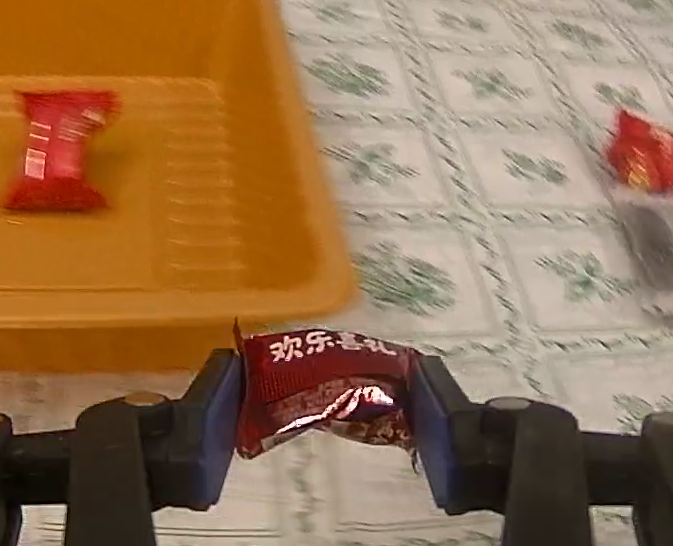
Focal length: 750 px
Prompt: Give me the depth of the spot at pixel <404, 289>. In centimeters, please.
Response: 33.2 centimeters.

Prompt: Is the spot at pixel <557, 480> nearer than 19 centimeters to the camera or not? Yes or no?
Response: Yes.

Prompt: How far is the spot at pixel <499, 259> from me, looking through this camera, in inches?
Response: 13.9 inches.

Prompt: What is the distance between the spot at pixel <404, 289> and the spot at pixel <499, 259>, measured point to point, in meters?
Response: 0.055 meters.

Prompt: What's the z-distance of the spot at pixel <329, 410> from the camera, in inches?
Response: 5.8 inches.

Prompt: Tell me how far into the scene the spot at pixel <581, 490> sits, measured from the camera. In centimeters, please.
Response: 7.9 centimeters.

